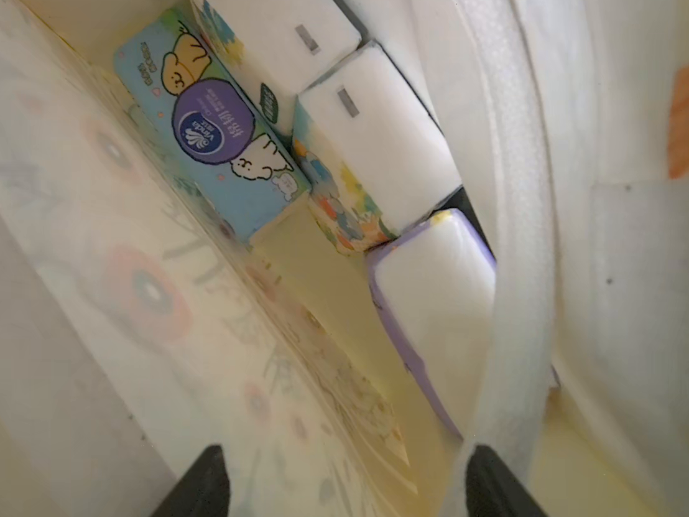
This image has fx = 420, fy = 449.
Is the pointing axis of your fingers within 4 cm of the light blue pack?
No

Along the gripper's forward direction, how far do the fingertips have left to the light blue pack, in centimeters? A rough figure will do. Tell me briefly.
I'd say 19 cm.

